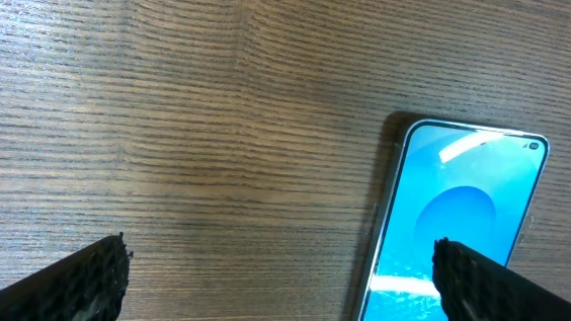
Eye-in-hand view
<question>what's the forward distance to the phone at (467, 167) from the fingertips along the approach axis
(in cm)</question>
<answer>Estimated 4.8 centimetres.</answer>
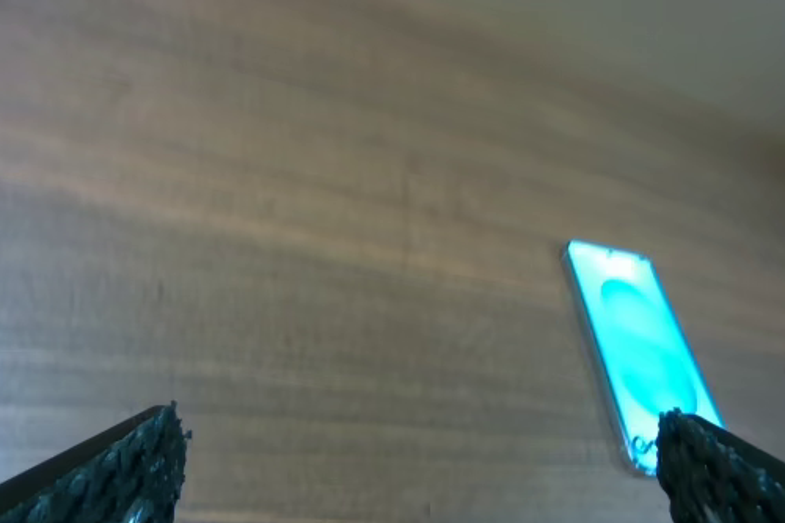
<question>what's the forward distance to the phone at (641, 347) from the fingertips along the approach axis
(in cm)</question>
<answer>Estimated 16.9 centimetres.</answer>
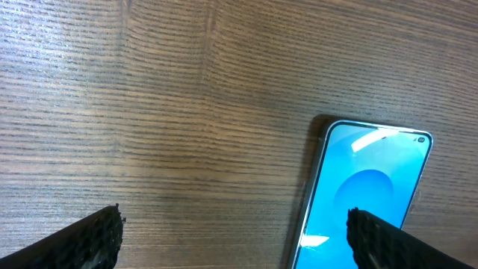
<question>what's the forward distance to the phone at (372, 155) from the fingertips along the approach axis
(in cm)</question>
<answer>Estimated 4.8 centimetres.</answer>
